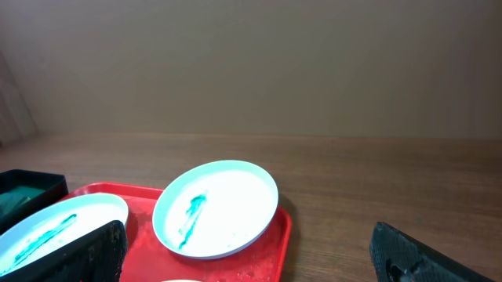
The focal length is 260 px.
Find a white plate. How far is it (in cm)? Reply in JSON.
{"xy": [227, 187], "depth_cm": 41.3}
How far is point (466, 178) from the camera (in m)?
0.41
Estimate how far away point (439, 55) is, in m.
0.48
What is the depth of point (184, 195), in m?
0.41
